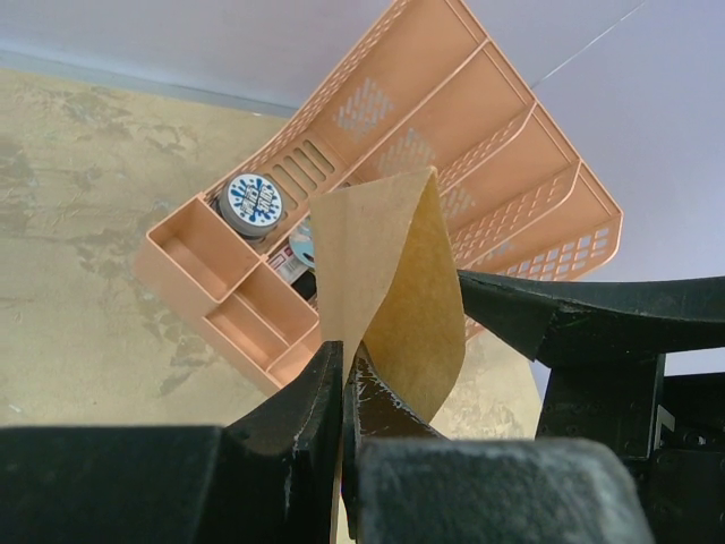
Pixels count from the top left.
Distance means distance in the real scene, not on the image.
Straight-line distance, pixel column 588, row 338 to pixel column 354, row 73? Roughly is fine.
45 centimetres
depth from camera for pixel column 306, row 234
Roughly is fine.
53 centimetres
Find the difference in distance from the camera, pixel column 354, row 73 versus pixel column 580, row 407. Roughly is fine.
34 centimetres
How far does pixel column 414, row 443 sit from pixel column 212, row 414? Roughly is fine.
44 centimetres
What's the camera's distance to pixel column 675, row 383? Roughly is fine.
17 centimetres
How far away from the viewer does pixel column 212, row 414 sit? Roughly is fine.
43 centimetres
